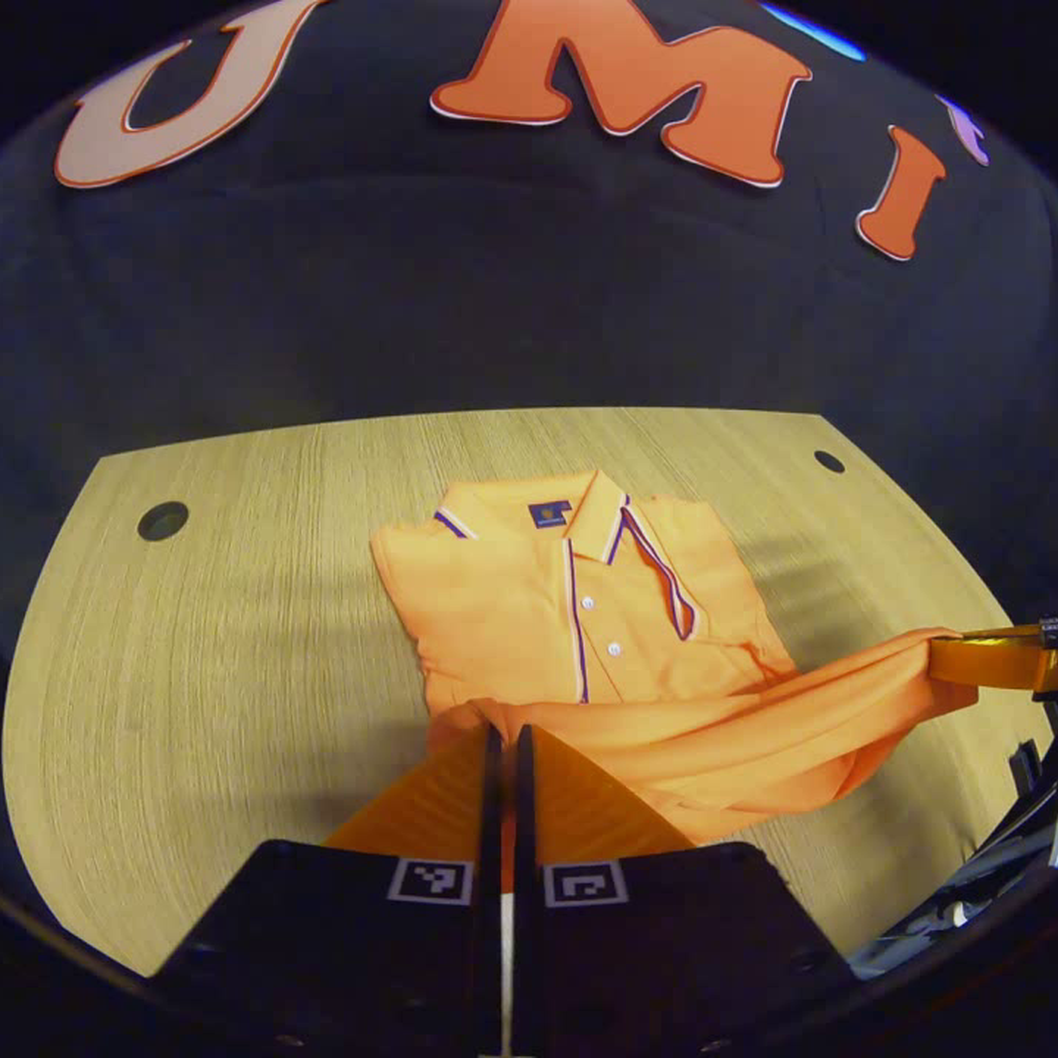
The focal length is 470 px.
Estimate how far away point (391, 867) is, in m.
0.062
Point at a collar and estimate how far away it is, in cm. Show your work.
Position in the image: (485, 509)
Edge pixels: (448, 488), (622, 520)
Apparent size = √((622 - 448)² + (520 - 488)²) = 177 px
Physical size ≈ 16.5 cm
Depth = focal length · physical size / apparent size = 470 · 16.5 / 177 = 43.8 cm
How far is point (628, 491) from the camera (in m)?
0.477
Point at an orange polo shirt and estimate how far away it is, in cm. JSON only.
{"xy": [570, 589], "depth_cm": 35.6}
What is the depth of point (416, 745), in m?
0.261
